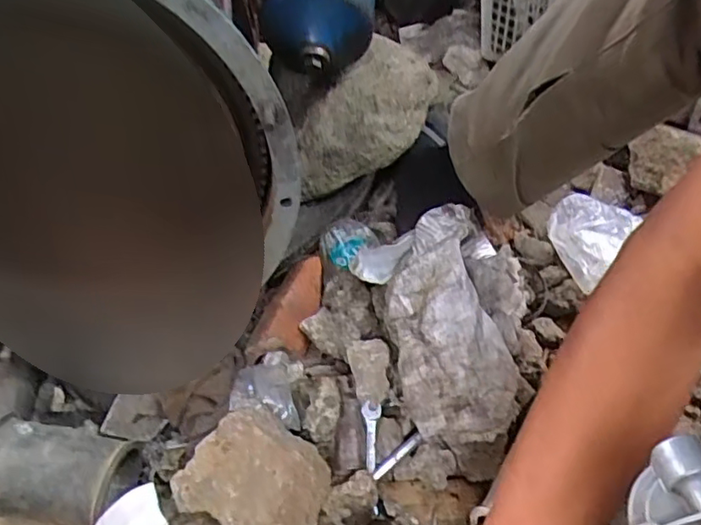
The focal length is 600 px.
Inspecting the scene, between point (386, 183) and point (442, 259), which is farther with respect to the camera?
point (386, 183)

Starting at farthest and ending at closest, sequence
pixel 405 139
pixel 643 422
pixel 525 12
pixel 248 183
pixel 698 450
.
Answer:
pixel 525 12
pixel 405 139
pixel 248 183
pixel 643 422
pixel 698 450

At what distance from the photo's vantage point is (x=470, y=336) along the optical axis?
0.54 meters

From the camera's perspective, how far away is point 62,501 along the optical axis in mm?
468

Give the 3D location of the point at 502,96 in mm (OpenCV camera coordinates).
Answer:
(137, -150, 544)

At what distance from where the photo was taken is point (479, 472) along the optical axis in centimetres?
53.9

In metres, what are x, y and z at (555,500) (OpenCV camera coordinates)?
(0.113, 0.132, 0.332)

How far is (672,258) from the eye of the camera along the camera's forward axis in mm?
317

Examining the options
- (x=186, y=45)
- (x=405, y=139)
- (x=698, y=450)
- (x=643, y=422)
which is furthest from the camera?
(x=405, y=139)

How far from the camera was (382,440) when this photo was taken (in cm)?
55.4

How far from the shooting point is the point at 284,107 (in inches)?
16.26

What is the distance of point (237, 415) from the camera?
53.5 centimetres

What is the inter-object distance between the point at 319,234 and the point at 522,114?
0.26 m

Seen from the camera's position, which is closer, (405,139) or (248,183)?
(248,183)

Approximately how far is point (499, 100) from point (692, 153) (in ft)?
1.10

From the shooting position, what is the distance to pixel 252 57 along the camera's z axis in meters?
0.39

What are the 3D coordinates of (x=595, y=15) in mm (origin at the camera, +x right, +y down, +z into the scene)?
(185, -186, 453)

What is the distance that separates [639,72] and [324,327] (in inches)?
14.12

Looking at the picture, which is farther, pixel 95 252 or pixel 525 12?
pixel 525 12

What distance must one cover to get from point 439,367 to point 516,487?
189 mm

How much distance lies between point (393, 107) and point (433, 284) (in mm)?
188

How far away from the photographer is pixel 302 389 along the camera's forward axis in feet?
1.88

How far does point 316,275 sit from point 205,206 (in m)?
0.19
